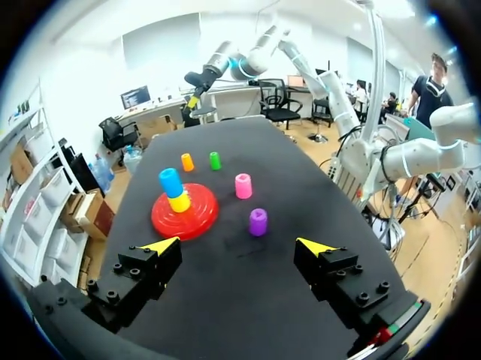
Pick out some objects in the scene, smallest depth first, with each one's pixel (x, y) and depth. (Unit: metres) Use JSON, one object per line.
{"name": "purple cylinder", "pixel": [258, 217], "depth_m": 0.299}
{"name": "blue cylinder", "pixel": [170, 180], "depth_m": 0.301}
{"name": "yellow cylinder", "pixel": [182, 203], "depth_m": 0.341}
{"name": "red round base", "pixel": [203, 211], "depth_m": 0.353}
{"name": "pink cylinder", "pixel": [243, 181], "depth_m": 0.384}
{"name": "green cylinder", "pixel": [215, 159], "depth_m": 0.506}
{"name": "orange cylinder", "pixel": [187, 163], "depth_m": 0.520}
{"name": "plastic water bottle", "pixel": [132, 157], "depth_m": 1.625}
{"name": "cardboard box", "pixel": [149, 128], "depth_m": 1.956}
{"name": "computer monitor", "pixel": [131, 98], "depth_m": 1.956}
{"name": "black office chair", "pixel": [275, 102], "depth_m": 2.275}
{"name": "computer monitor", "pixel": [295, 81], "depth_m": 2.433}

